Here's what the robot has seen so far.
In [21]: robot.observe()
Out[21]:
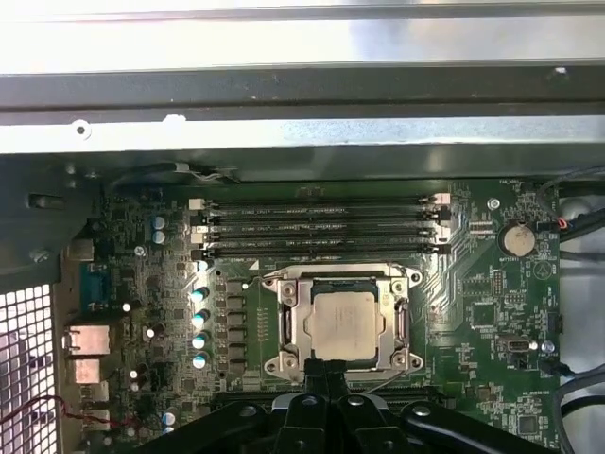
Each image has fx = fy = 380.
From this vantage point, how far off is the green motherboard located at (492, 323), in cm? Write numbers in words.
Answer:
twenty-four centimetres
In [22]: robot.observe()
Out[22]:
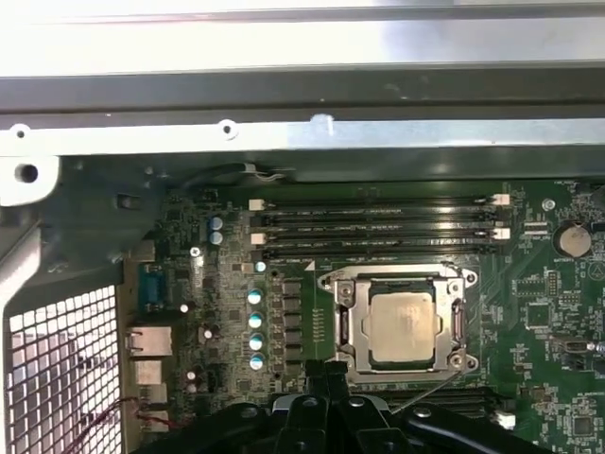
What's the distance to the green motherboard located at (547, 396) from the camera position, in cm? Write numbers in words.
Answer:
twenty-four centimetres
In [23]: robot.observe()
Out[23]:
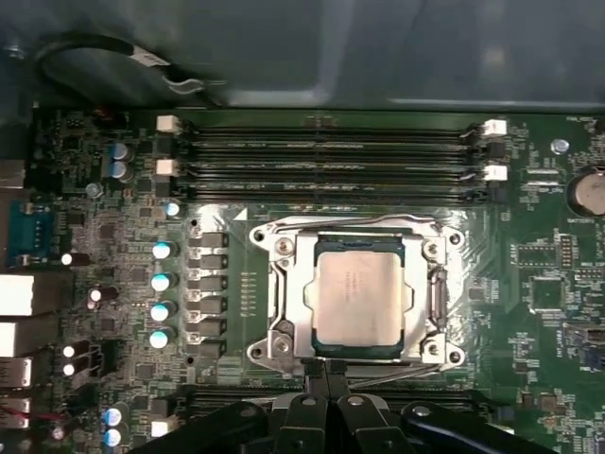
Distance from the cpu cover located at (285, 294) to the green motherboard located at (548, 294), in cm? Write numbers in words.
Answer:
thirteen centimetres
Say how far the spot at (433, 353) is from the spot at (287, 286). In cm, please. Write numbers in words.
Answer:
seven centimetres
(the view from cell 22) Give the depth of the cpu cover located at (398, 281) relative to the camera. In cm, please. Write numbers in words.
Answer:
twenty-four centimetres
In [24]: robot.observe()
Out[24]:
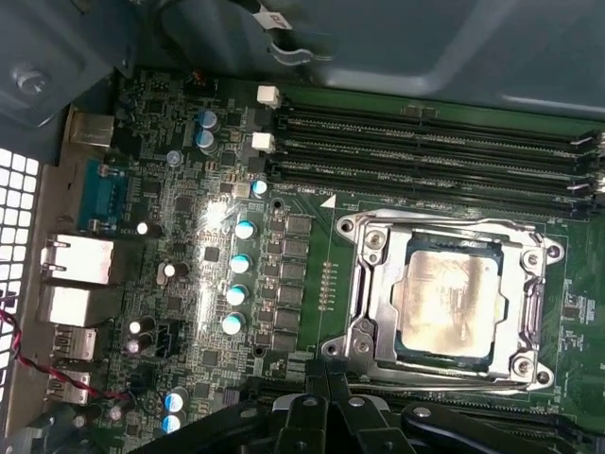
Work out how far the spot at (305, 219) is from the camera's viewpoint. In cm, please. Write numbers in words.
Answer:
sixteen centimetres
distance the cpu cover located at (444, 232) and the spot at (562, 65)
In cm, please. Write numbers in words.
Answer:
eight centimetres
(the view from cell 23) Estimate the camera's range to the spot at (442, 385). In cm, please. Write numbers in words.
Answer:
eighteen centimetres
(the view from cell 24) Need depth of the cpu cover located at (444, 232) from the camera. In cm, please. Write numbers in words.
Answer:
seventeen centimetres
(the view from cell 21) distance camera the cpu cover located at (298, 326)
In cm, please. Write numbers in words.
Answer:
twenty-four centimetres
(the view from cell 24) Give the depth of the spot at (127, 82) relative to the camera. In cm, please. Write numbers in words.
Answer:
seventeen centimetres
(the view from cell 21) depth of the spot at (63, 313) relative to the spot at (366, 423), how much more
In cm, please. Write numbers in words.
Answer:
eleven centimetres
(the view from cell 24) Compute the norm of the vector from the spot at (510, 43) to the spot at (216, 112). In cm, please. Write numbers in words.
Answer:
twelve centimetres
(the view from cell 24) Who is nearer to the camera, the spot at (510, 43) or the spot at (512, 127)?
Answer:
the spot at (510, 43)
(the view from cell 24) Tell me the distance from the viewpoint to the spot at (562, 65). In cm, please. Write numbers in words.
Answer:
fourteen centimetres
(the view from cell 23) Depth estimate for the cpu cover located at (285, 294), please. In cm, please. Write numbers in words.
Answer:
eighteen centimetres
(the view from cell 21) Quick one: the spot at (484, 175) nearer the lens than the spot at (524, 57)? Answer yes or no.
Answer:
no
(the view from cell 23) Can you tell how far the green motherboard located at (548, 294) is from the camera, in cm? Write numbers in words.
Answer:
eighteen centimetres
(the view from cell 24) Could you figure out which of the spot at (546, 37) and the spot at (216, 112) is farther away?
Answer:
the spot at (216, 112)
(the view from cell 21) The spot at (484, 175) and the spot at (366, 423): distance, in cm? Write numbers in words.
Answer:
eighteen centimetres
